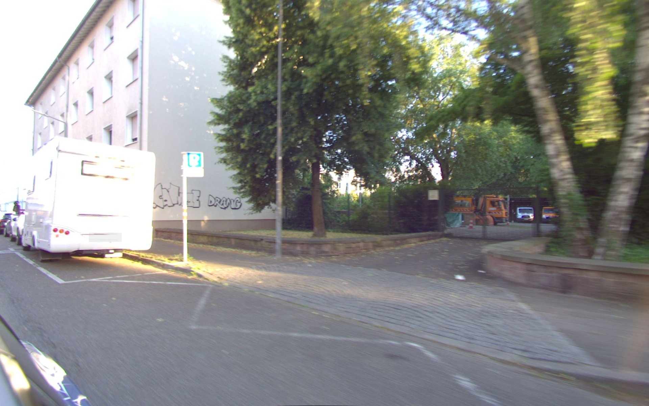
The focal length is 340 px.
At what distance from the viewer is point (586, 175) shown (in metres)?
10.8

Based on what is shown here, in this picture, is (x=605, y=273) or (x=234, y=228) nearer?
(x=605, y=273)

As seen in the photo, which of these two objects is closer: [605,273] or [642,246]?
[605,273]

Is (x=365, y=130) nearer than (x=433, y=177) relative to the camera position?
Yes

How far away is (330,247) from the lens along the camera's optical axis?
9.75 metres

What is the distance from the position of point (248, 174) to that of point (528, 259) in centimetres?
895

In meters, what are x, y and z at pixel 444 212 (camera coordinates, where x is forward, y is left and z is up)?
(14.77, -5.46, -0.45)

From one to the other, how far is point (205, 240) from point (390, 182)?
775cm

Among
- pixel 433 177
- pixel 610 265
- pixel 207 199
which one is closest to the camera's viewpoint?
pixel 610 265

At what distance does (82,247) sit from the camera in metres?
8.37

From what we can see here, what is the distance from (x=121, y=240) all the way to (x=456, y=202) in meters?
13.9

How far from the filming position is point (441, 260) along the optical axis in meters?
8.73

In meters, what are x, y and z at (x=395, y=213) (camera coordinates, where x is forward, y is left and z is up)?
(16.69, -3.77, -0.56)

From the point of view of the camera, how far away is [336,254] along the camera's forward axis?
382 inches

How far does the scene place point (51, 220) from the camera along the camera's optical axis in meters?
8.00

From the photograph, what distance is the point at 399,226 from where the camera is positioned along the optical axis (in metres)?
16.5

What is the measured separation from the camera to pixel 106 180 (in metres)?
8.91

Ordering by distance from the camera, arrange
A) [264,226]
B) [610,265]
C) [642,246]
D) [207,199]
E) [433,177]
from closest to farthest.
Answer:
[610,265]
[642,246]
[207,199]
[264,226]
[433,177]

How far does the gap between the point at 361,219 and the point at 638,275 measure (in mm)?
13290

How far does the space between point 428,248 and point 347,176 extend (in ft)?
19.3

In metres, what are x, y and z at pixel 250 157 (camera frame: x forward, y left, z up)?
(11.92, 2.45, 1.51)

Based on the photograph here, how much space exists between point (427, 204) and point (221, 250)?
943 cm

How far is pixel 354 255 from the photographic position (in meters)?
9.82
